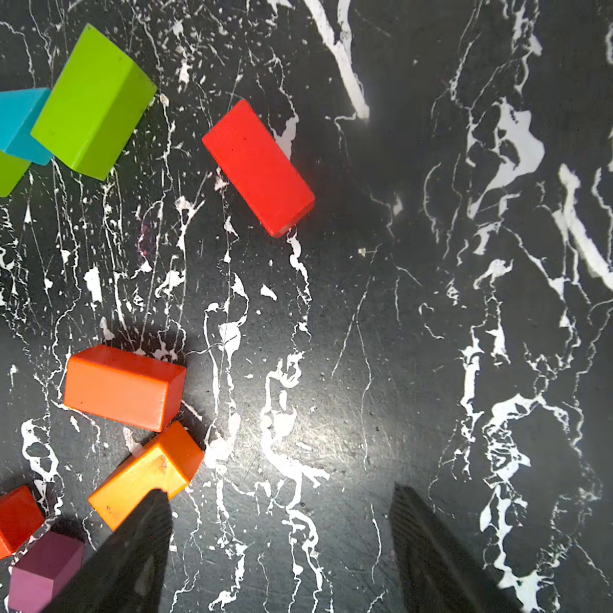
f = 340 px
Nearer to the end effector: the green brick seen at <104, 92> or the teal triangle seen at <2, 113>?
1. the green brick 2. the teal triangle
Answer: 1
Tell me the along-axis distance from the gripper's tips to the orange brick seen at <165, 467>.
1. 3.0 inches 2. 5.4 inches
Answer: 1
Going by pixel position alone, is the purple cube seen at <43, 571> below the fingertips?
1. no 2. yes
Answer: 2
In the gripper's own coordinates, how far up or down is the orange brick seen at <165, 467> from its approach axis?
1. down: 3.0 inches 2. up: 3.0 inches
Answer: 1
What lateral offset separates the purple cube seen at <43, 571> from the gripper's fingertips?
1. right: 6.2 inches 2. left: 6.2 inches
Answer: 2
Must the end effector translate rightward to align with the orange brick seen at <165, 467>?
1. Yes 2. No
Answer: 2
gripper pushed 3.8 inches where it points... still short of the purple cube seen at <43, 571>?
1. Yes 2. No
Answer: 2
